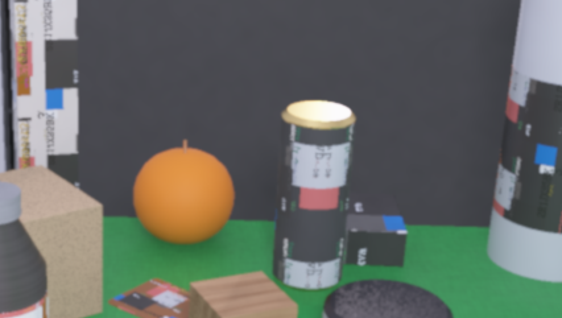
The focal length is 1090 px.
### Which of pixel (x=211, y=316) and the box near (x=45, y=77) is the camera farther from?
the box near (x=45, y=77)

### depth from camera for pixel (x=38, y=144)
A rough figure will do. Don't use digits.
eighty-one centimetres

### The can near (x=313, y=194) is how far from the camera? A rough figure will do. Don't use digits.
seventy-nine centimetres

